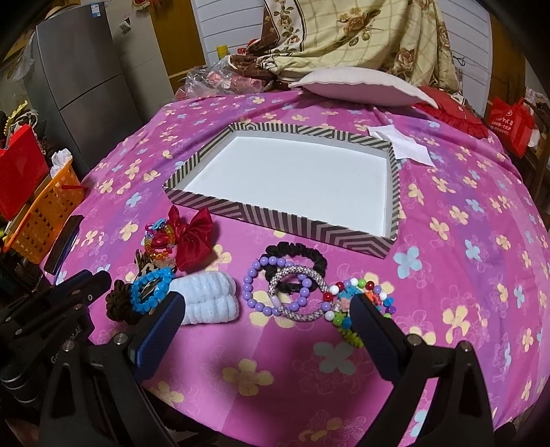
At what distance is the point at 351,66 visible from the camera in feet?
1.920

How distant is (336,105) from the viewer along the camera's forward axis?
516 millimetres

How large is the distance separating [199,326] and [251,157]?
297 millimetres

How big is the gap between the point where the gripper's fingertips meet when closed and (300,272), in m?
0.075

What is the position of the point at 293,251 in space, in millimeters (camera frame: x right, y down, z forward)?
(30, 18, 224)

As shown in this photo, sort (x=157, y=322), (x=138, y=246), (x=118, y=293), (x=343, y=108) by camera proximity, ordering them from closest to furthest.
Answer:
1. (x=157, y=322)
2. (x=118, y=293)
3. (x=138, y=246)
4. (x=343, y=108)

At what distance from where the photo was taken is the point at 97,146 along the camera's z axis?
896 millimetres

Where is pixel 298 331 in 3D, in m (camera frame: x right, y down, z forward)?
(0.031, 0.091, 0.183)

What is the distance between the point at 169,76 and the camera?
105.2cm

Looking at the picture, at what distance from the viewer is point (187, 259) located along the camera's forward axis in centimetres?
22.9

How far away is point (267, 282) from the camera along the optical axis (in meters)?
0.219

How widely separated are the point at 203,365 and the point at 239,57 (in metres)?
1.169

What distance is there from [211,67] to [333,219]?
103.8cm

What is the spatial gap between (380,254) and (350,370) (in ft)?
0.416

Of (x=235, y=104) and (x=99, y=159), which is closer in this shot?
(x=235, y=104)

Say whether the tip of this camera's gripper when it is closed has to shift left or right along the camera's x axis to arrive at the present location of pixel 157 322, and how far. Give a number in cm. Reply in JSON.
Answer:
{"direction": "left", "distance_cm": 4.9}

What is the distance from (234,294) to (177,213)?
14.4 centimetres

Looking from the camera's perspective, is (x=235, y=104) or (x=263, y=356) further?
(x=235, y=104)

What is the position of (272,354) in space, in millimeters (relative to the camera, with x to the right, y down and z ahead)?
(6, 110, 172)

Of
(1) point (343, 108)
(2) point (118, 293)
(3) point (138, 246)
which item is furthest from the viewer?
(1) point (343, 108)

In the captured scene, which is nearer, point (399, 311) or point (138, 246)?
point (399, 311)

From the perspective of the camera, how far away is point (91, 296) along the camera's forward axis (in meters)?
0.122

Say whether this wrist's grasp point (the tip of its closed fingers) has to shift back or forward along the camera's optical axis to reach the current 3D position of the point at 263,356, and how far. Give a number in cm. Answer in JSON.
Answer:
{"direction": "forward", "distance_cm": 4.3}

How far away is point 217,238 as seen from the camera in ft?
0.870

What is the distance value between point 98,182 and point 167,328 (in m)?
0.614

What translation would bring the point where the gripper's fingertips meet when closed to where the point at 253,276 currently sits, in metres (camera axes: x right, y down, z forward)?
(-0.013, 0.007, 0.090)

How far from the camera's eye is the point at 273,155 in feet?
1.194
